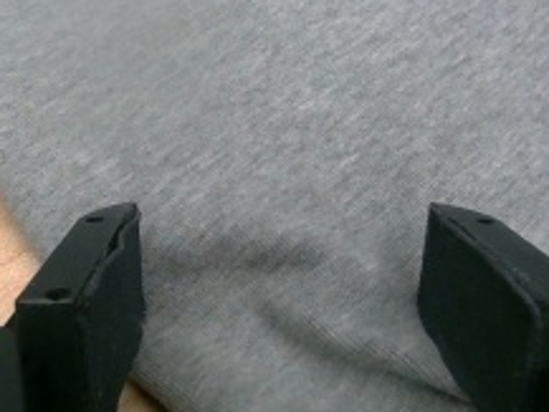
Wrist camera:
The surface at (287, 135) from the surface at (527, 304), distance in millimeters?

That's roughly 55 millimetres.

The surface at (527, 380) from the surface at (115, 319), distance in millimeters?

That's roughly 53 millimetres.

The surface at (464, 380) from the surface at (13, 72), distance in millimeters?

That's roughly 109 millimetres.

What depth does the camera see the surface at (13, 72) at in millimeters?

About 119 millimetres.

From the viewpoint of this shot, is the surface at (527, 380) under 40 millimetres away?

No.

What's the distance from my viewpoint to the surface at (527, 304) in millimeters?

It's about 67 millimetres away.

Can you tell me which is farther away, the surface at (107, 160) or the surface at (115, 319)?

The surface at (107, 160) lies farther out.

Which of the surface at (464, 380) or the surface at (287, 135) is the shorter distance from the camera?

The surface at (464, 380) is in front.

